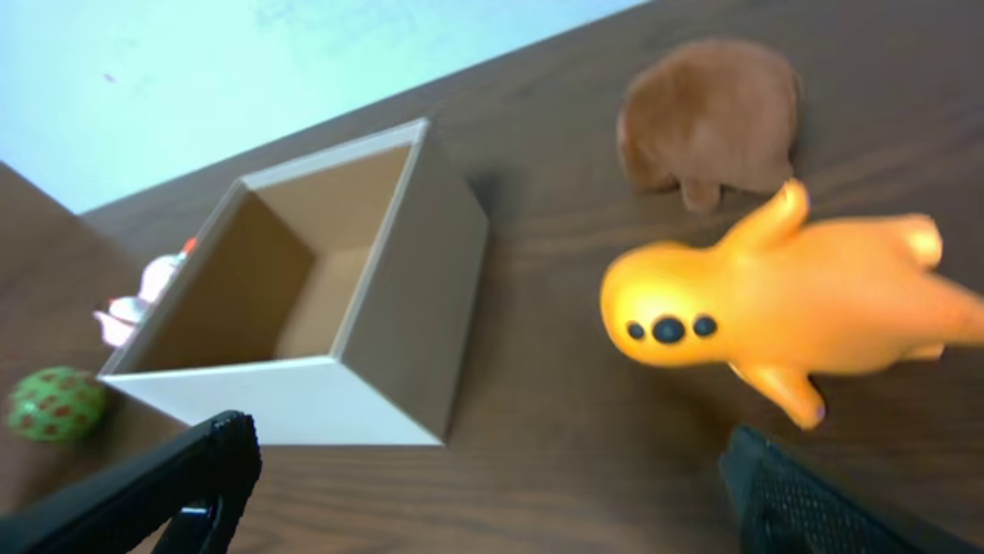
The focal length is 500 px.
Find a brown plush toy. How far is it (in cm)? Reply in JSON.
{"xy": [709, 117], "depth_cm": 27.6}
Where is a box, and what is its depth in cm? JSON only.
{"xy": [302, 331], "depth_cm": 40.9}
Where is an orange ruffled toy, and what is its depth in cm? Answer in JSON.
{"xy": [801, 300], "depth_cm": 19.5}
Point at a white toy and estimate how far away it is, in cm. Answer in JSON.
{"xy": [128, 308], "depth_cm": 47.2}
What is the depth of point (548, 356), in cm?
29.8
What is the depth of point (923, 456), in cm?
19.6
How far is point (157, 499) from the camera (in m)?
0.07
